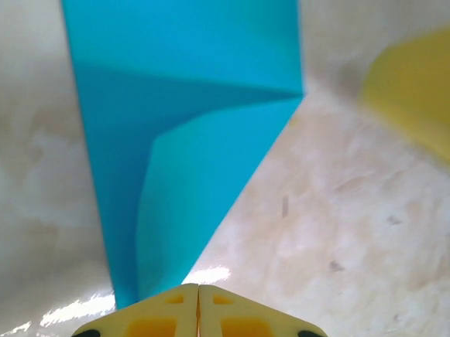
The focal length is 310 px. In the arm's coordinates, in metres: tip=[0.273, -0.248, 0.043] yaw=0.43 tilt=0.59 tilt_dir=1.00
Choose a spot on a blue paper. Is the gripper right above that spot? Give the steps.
Blue paper: pixel (189, 84)
Where the gripper would land: (160, 263)
Error right in the picture ≈ 0.012 m
Error up in the picture ≈ 0.070 m
Picture right, in the arm's axes = (cos(yaw), sin(yaw)) = (cos(0.43), sin(0.43)) = (0.909, 0.417)
Picture up, in the arm's axes = (-sin(yaw), cos(yaw)) = (-0.417, 0.909)
Move = error right × picture right + error up × picture up = 0.012 × (0.909, 0.417) + 0.070 × (-0.417, 0.909) = (-0.018, 0.069) m
Goal = tip + move = (0.273, -0.248) + (-0.018, 0.069) = (0.255, -0.179) m
Distance to move = √((-0.018)² + 0.069²) = 0.071 m
Lined up (within 0.02 m)? 0.071 ≥ 0.02, so no
